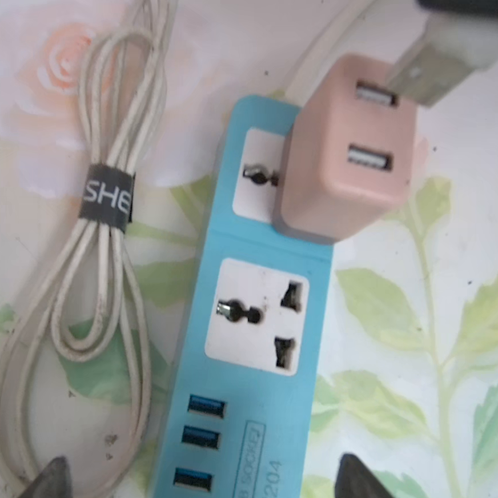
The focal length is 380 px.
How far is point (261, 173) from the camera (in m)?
0.151
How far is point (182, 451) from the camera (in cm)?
12.7
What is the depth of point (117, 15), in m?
0.186
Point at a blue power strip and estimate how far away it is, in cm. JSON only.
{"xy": [229, 465], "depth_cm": 12.8}
